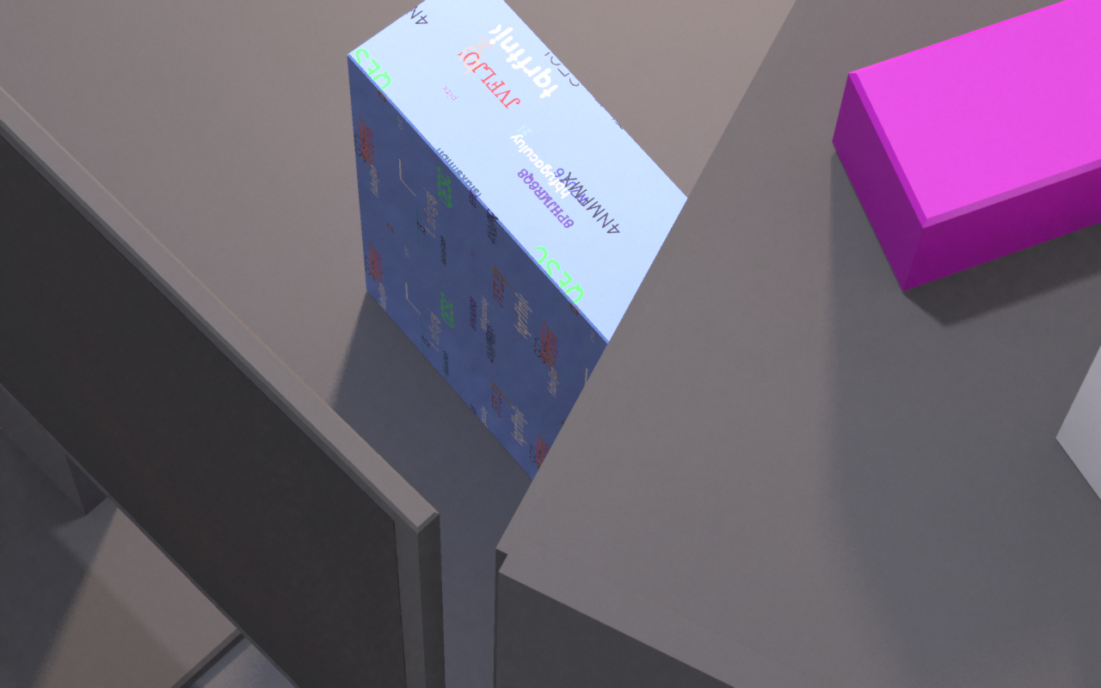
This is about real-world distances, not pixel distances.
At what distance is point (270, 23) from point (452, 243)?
0.816ft

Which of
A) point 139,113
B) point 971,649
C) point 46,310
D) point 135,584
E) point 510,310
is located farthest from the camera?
point 139,113

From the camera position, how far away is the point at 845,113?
29.51 inches

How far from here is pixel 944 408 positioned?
0.741 m

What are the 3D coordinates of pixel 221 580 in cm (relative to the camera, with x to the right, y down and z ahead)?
(-11.5, 8.3, 102.6)

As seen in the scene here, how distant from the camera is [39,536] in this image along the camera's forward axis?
122.2cm

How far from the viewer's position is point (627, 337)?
0.747 metres

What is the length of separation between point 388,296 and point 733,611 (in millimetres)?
557

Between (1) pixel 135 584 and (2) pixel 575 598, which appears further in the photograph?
(1) pixel 135 584

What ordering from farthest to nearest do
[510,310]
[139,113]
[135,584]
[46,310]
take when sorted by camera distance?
1. [139,113]
2. [135,584]
3. [510,310]
4. [46,310]

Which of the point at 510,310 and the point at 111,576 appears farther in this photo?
the point at 111,576

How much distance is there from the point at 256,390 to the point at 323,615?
6.28 inches

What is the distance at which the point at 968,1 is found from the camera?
2.590ft

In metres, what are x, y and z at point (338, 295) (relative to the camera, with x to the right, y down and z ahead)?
(-0.093, -0.021, 1.281)

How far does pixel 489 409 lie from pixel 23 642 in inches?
8.48

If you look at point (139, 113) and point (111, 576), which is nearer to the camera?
point (111, 576)

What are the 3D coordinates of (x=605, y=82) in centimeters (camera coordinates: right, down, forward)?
(2.5, -11.8, 132.6)

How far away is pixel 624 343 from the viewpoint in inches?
29.40

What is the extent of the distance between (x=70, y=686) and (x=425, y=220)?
24.6 cm

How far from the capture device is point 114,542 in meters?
1.222

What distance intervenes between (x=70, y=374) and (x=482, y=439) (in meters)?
0.308

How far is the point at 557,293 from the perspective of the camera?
3.467 feet

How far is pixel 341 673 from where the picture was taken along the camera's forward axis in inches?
38.34
